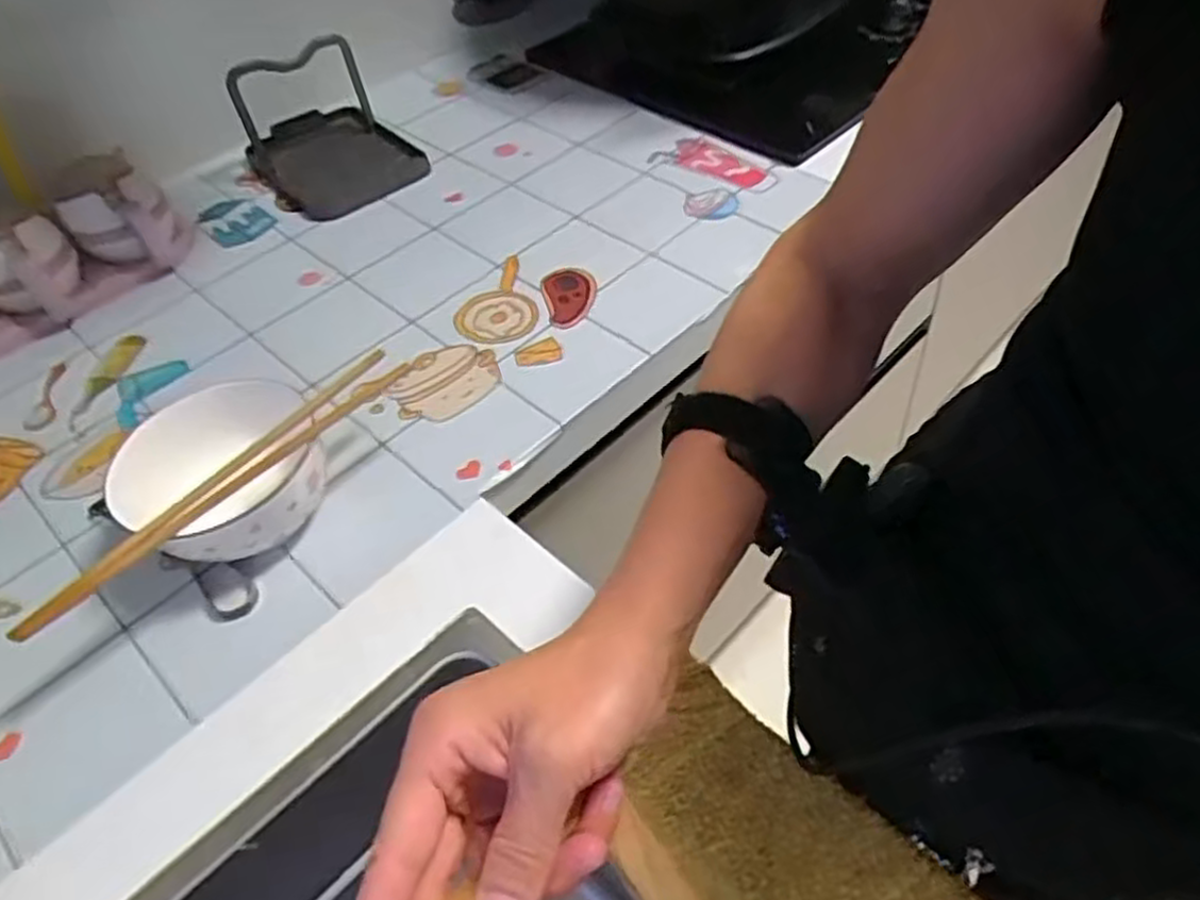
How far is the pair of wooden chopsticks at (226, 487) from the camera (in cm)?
48.8
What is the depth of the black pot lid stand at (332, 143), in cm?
84.4
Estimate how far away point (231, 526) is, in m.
0.498
